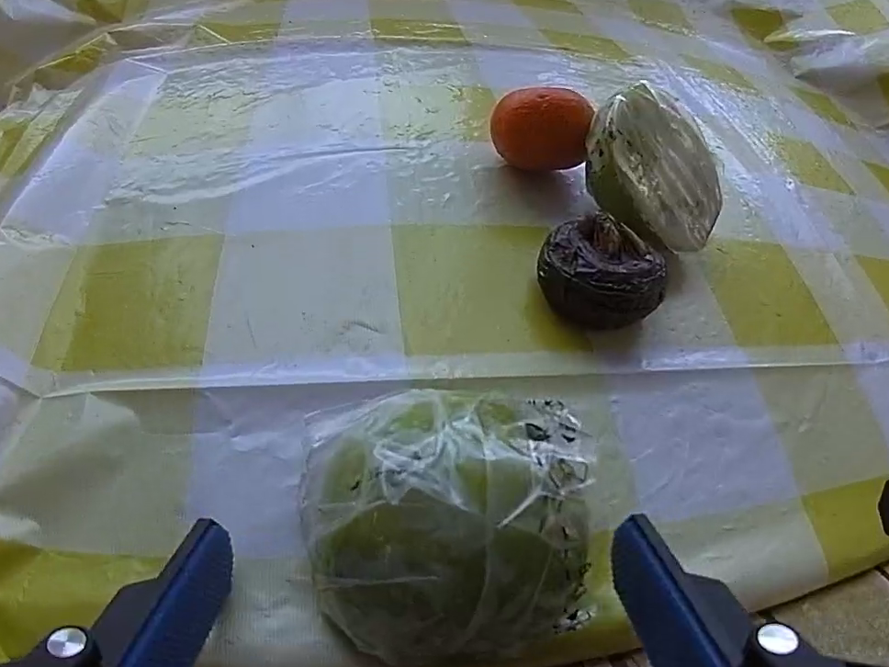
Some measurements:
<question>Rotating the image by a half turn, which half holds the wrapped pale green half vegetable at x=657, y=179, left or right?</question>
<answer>left</answer>
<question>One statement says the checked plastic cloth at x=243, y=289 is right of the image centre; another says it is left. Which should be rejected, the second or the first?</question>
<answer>the first</answer>
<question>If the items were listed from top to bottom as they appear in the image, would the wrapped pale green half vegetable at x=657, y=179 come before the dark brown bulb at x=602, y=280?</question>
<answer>yes</answer>
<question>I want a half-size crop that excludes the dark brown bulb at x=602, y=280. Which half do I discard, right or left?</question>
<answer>right</answer>
